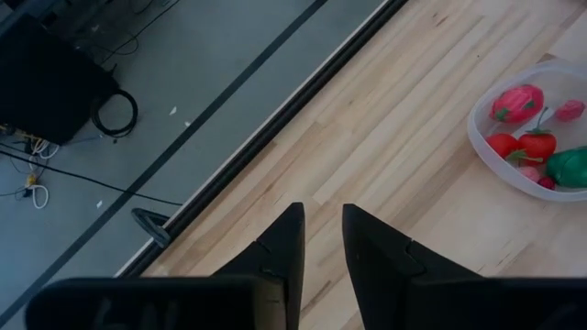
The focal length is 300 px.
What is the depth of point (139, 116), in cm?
197.6
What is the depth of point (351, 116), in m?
0.510
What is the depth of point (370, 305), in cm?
7.8
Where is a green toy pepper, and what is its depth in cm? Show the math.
Position in the image: (567, 161)
Endpoints: (566, 150), (566, 187)
Span in the image = 187 − 150 = 37 px
True span ≈ 4.4 cm
Depth = focal length × true span / span in the image = 300 × 4.4 / 37 = 35.7 cm
